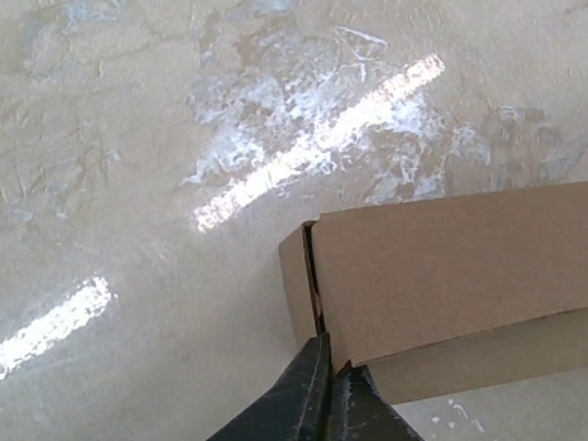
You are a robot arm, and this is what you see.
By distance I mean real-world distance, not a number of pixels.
Pixel [449, 240] lies at a distance from pixel [492, 95] of about 13.1 centimeters.
Pixel [492, 95] has a depth from the camera of 25.7 centimeters.
Pixel [521, 303] is at a depth of 13.4 centimeters.
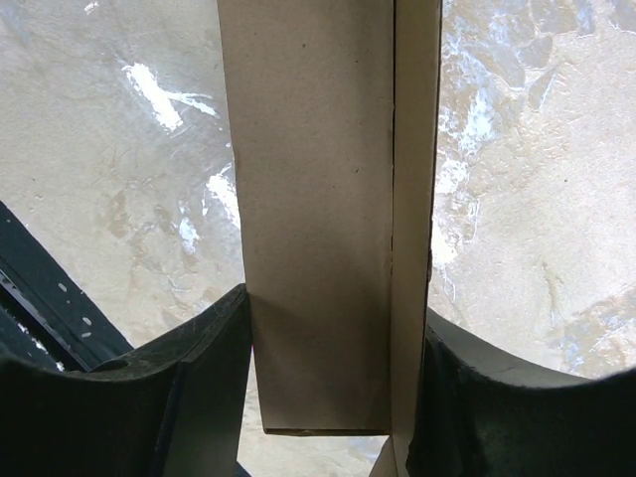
Pixel [418, 357] lies at a distance from pixel [183, 402] of about 5.7 centimeters.
Pixel [584, 364] has a depth from the camera of 25.4 centimeters.
Pixel [318, 274] is at a depth of 12.7 centimeters.
